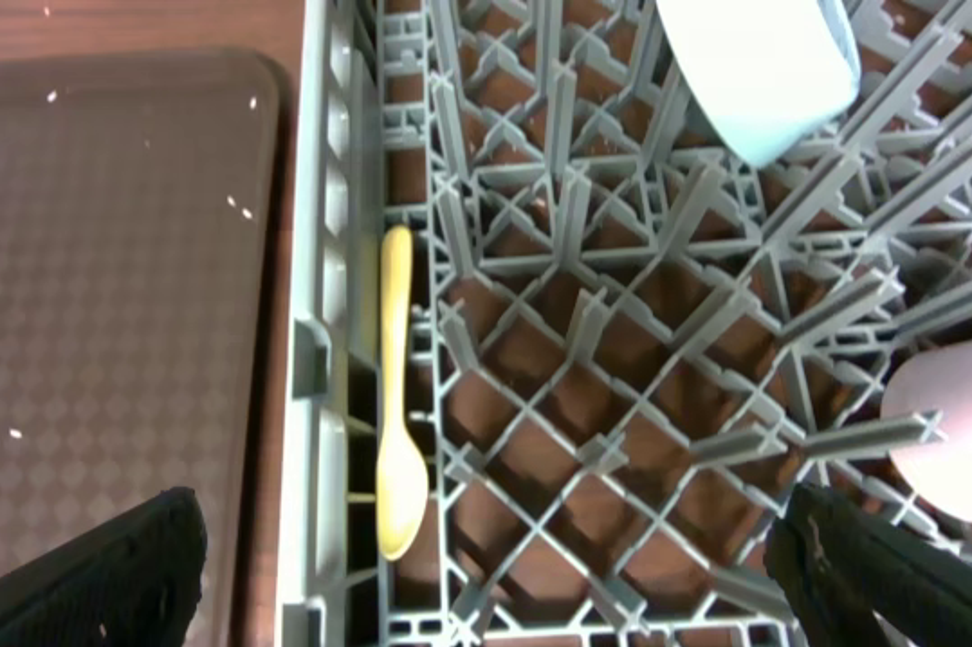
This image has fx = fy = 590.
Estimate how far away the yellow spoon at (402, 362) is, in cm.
28.1
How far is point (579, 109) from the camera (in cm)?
32.3
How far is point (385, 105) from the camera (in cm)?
33.8
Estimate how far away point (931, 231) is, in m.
0.291
